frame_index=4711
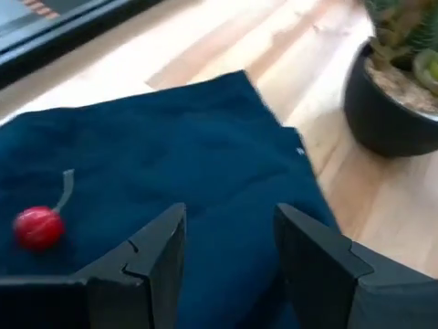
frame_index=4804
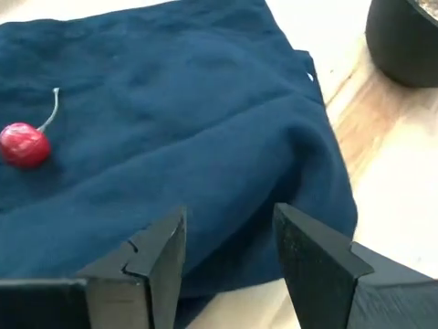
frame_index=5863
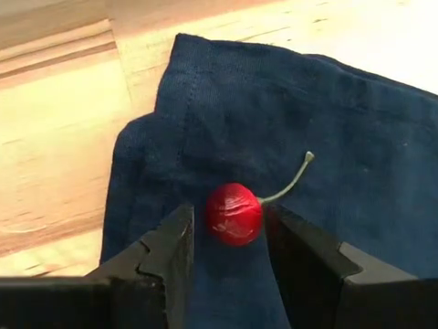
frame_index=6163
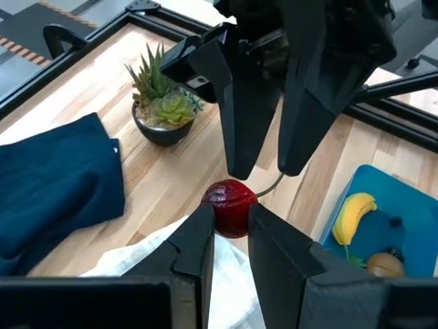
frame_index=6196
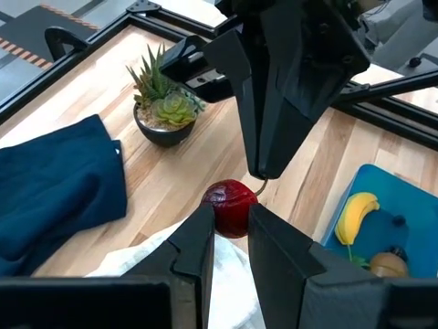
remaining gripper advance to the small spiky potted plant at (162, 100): 37.1 centimetres
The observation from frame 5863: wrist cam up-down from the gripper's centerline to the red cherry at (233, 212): Up by 0.3 centimetres
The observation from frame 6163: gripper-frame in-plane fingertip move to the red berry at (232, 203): Left by 0.1 centimetres; up by 0.6 centimetres
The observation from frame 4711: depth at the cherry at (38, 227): 15.6 centimetres
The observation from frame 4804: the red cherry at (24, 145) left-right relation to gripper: Left
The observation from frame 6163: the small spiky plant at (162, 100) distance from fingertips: 37.6 centimetres
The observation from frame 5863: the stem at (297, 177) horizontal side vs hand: Right
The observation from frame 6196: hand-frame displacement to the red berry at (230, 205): Left by 0.2 centimetres; up by 0.6 centimetres; back by 0.1 centimetres
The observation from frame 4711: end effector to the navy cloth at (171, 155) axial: 10.0 centimetres
